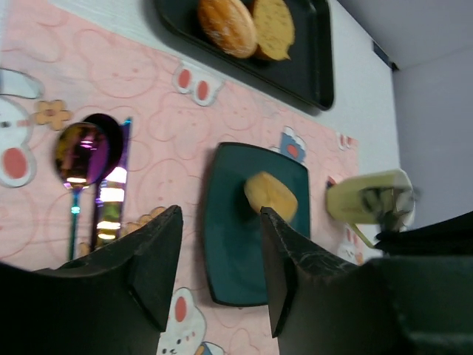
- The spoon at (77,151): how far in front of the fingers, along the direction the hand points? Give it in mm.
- about 72 mm
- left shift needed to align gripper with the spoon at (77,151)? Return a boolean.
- true
